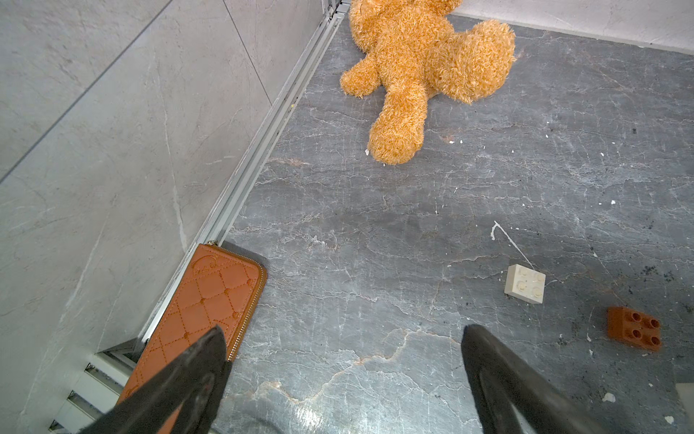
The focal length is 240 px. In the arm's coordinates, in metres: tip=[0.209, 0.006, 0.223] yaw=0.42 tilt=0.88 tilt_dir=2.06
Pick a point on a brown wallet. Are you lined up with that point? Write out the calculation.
Brown wallet: pixel (222, 282)
Going straight down, the gripper lands at: (362, 328)
Error right in the picture ≈ -0.168 m
Error up in the picture ≈ 0.050 m
Picture right, in the arm's axes = (cos(yaw), sin(yaw)) = (cos(0.42), sin(0.42)) = (0.913, 0.408)
Picture up, in the arm's axes = (-sin(yaw), cos(yaw)) = (-0.408, 0.913)
Move = error right × picture right + error up × picture up = -0.168 × (0.913, 0.408) + 0.050 × (-0.408, 0.913) = (-0.174, -0.023) m
Target = tip + move = (0.209, 0.006) + (-0.174, -0.023) = (0.035, -0.017) m
Distance to move = √((-0.174)² + (-0.023)²) = 0.176 m
Lined up (within 0.02 m)? 0.176 ≥ 0.02, so no
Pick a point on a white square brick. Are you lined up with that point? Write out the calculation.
White square brick: pixel (524, 279)
Going straight down, the gripper lands at: (362, 328)
Error right in the picture ≈ 0.186 m
Error up in the picture ≈ 0.047 m
Picture right, in the arm's axes = (cos(yaw), sin(yaw)) = (cos(0.42), sin(0.42)) = (0.913, 0.408)
Picture up, in the arm's axes = (-sin(yaw), cos(yaw)) = (-0.408, 0.913)
Move = error right × picture right + error up × picture up = 0.186 × (0.913, 0.408) + 0.047 × (-0.408, 0.913) = (0.151, 0.119) m
Target = tip + move = (0.209, 0.006) + (0.151, 0.119) = (0.360, 0.125) m
Distance to move = √(0.151² + 0.119²) = 0.192 m
Lined up (within 0.02 m)? 0.192 ≥ 0.02, so no
